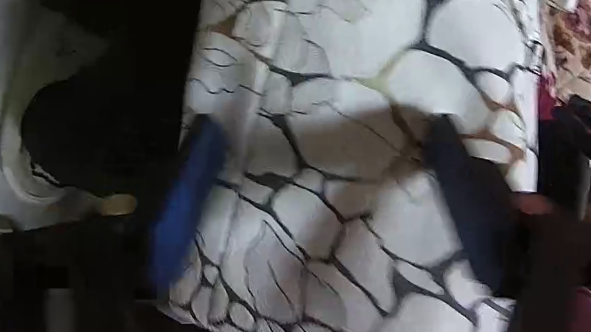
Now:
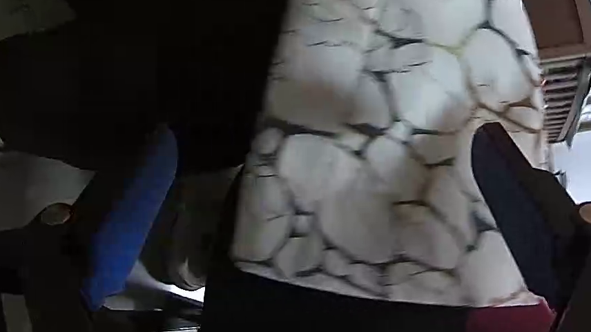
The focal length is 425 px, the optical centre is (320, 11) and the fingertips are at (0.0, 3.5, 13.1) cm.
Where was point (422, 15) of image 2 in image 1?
[327, 44]
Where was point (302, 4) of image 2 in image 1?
[203, 49]
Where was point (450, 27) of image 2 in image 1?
[368, 53]
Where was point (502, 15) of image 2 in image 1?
[447, 26]
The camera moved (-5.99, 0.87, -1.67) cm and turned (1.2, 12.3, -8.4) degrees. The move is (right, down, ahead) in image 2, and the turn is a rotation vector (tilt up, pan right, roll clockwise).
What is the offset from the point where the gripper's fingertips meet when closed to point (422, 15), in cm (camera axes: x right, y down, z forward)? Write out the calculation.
In image 1: (327, 44)
Lens distortion: small
Without the rotation = (327, 44) rotated by (-1.2, -12.3, 8.4) degrees = (229, 48)
Parallax in x = 229 - 422 = -193 px
Pixels from centre = 229 - 320 = -91 px
Depth = (focal length × move right - pixels from centre × move ahead) / parallax = (425 × (-5.99) - (-91) × (-1.67)) / (-193) = (-2545.75 - 151.97) / (-193) = -2697.72 / (-193) = 14.0 cm
Right of the camera = (x - centre x) × depth / focal length = (422 - 320) × 14.0 / 425 = 3.4 cm
Down from the camera = (y - centre y) × depth / focal length = (15 - 11) × 14.0 / 425 = 0.1 cm
From the fingertips = (right, down, depth) - fingertips = (3.4, 0.1, 14.0) - (0.0, 3.5, 13.1) = (3.4, -3.4, 0.9) cm
Between the fingers? no
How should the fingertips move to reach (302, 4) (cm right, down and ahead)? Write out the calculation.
In image 1: (203, 49)
Lens distortion: small
Without the rotation = (203, 49) rotated by (-1.2, -12.3, 8.4) degrees = (91, 36)
Parallax in x = 91 - 302 = -211 px
Pixels from centre = 91 - 320 = -229 px
Depth = (focal length × move right - pixels from centre × move ahead) / parallax = (425 × (-5.99) - (-229) × (-1.67)) / (-211) = (-2545.75 - 382.43) / (-211) = -2928.18 / (-211) = 13.9 cm
Right of the camera = (x - centre x) × depth / focal length = (302 - 320) × 13.9 / 425 = -0.6 cm
Down from the camera = (y - centre y) × depth / focal length = (4 - 11) × 13.9 / 425 = -0.2 cm
From the fingertips = (right, down, depth) - fingertips = (-0.6, -0.2, 13.9) - (0.0, 3.5, 13.1) = (-0.6, -3.7, 0.8) cm
Between the fingers? no
